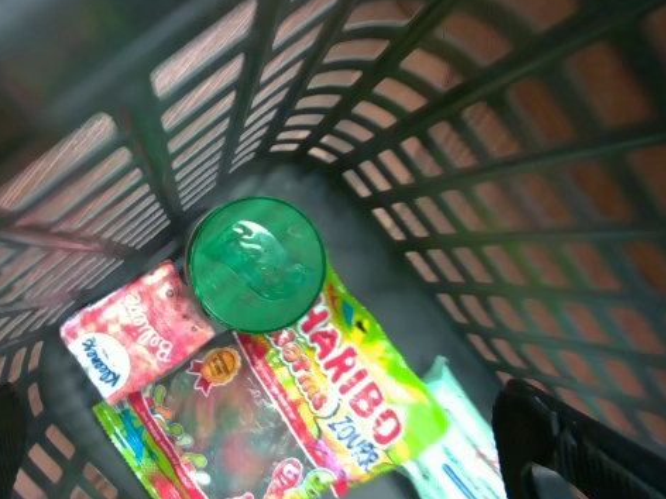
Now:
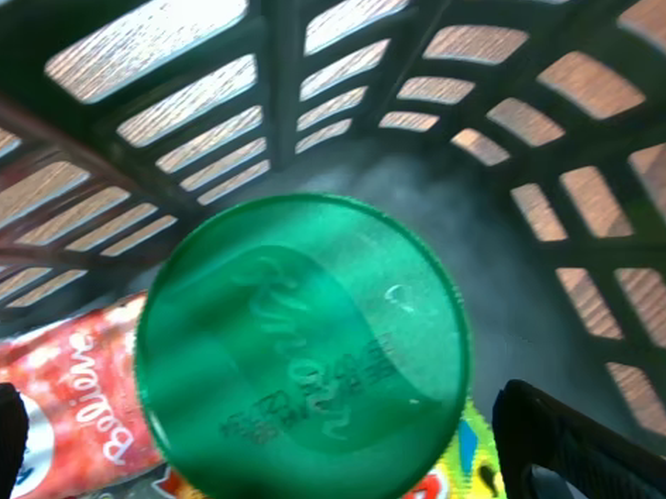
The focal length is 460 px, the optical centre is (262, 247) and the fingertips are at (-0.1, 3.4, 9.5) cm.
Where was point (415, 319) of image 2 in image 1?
[300, 239]
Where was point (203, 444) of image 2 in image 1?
[227, 308]
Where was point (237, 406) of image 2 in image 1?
[237, 289]
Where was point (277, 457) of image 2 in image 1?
[256, 307]
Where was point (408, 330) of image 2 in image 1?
[298, 244]
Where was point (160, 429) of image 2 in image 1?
[208, 306]
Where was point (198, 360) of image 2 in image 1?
[217, 273]
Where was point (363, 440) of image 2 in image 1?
[289, 292]
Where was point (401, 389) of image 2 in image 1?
[300, 268]
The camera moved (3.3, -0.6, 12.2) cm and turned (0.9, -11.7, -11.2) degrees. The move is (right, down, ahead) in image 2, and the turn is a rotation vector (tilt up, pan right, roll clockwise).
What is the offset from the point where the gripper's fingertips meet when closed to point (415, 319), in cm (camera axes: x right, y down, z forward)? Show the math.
Same point in image 1: (300, 239)
Lens distortion: small
With the camera's turn undone = (300, 239) rotated by (-0.9, 11.7, 11.2) degrees = (397, 263)
Shift in y = 263 − 319 = -56 px
Pixels from centre = 263 − 247 = 16 px
Depth = (focal length × move down − pixels from centre × move ahead) / shift = (460 × (-0.6) − 16 × 12.2) / (-56) = (-276 − 195.2) / (-56) = -471.2 / (-56) = 8.4 cm
Right of the camera = (x − centre x) × depth / focal length = (415 − 262) × 8.4 / 460 = 2.8 cm
Down from the camera = (y − centre y) × depth / focal length = (319 − 247) × 8.4 / 460 = 1.3 cm
From the fingertips = (right, down, depth) − fingertips = (2.8, 1.3, 8.4) − (-0.1, 3.4, 9.5) = (2.9, -2.1, -1.1) cm
Between the fingers? no
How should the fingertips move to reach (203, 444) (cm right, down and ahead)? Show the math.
Same point in image 1: (227, 308)
Lens distortion: small
With the camera's turn undone = (227, 308) rotated by (-0.9, 11.7, 11.2) degrees = (309, 317)
Shift in y = 317 − 444 = -127 px
Pixels from centre = 317 − 247 = 70 px
Depth = (focal length × move down − pixels from centre × move ahead) / shift = (460 × (-0.6) − 70 × 12.2) / (-127) = (-276 − 854) / (-127) = -1130 / (-127) = 8.9 cm
Right of the camera = (x − centre x) × depth / focal length = (203 − 262) × 8.9 / 460 = -1.1 cm
Down from the camera = (y − centre y) × depth / focal length = (444 − 247) × 8.9 / 460 = 3.8 cm
From the fingertips = (right, down, depth) − fingertips = (-1.1, 3.8, 8.9) − (-0.1, 3.4, 9.5) = (-1.0, 0.4, -0.6) cm
Between the fingers? yes
